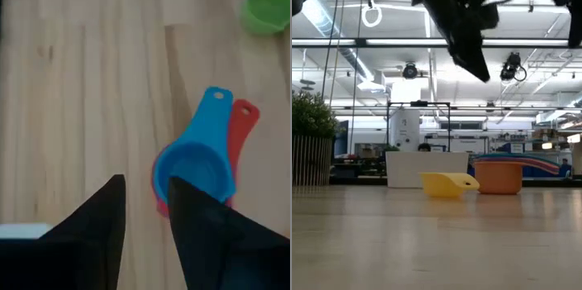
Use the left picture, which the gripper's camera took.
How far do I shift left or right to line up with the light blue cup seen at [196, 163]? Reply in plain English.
6.1 cm right to line up with the light blue cup seen at [196, 163].
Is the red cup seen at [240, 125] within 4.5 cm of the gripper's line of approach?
no
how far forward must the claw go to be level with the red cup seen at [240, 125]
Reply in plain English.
Estimated 16.6 cm.
